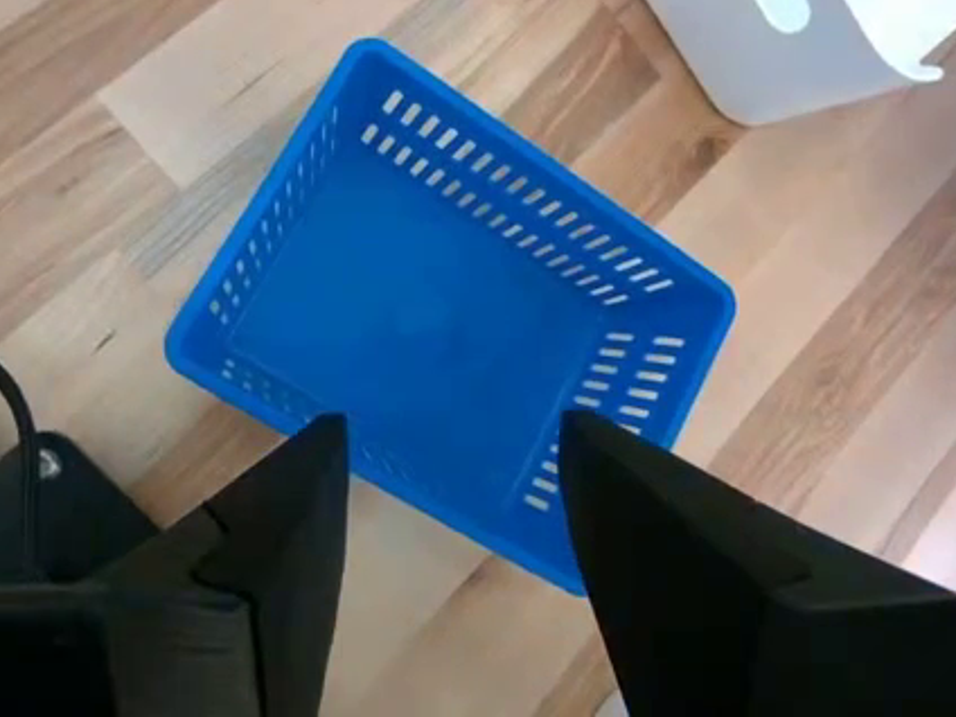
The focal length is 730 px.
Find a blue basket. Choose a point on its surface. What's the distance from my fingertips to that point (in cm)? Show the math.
Where the fingertips would meet: at (453, 446), depth ≈ 11.0 cm
Blue basket: at (440, 298), depth ≈ 27.6 cm
Ahead = object depth − fingertip depth = 27.6 − 11.0 = 16.6 cm
Right of the fingertips ≈ 1.1 cm
Down from the fingertips ≈ -2.7 cm
Straight-line distance = √(ahead² + right² + down²) = √(16.6² + 1.1² + (-2.7)²) = 16.9 cm
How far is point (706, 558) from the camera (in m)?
0.07
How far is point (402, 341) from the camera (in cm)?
27.2
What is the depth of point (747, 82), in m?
0.29
